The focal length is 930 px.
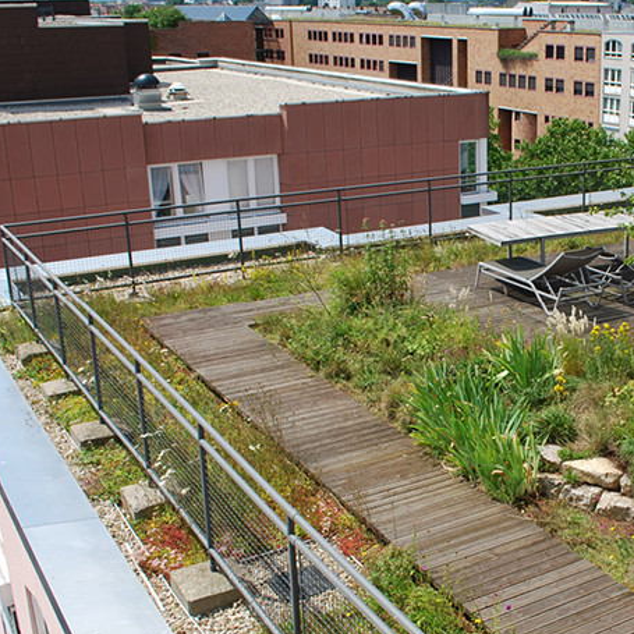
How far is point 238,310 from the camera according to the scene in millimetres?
12035

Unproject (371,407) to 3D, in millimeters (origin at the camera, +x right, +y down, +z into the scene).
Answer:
(521, 869, 8867)

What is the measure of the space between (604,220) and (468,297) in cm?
236

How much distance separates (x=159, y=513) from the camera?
7375mm

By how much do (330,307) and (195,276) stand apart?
11.0ft

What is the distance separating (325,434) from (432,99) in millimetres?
21336

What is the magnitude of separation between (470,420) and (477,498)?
65cm

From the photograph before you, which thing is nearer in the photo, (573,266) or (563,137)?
(573,266)

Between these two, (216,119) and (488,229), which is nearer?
(488,229)

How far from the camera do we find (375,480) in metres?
7.34

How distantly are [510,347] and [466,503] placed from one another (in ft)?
6.50

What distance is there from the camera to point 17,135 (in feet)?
77.3

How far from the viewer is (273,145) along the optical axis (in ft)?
85.3

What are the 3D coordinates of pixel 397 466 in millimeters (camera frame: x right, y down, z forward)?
(663, 1223, 7567)

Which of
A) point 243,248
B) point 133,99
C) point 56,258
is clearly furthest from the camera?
point 133,99

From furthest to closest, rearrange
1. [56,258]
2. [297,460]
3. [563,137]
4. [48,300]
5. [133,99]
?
[563,137] → [133,99] → [56,258] → [48,300] → [297,460]

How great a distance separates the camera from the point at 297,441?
8134mm

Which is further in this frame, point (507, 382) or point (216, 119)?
point (216, 119)

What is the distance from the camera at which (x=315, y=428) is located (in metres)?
8.38

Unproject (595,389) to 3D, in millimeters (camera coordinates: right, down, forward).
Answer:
(2396, 623, 7912)

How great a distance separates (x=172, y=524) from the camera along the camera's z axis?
7.20 metres

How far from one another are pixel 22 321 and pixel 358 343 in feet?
15.8

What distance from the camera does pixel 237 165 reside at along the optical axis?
85.8 feet
